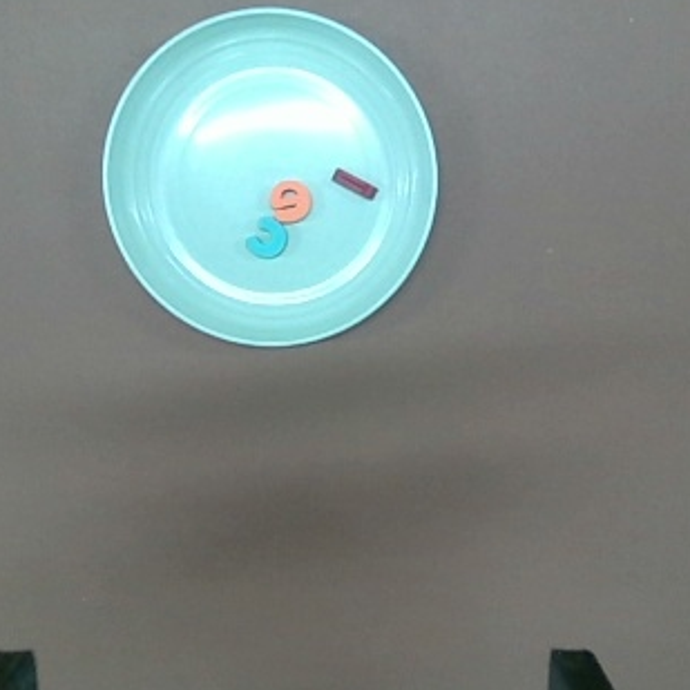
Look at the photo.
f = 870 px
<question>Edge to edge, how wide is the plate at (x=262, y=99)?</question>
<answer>0.197 metres</answer>
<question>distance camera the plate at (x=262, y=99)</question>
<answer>0.520 metres</answer>
